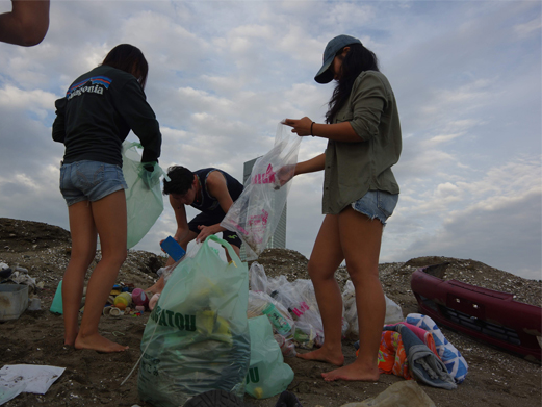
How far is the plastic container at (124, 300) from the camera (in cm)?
312.5
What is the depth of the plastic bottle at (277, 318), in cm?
235.0
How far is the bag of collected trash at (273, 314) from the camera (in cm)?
236.9
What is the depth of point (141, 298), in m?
3.260
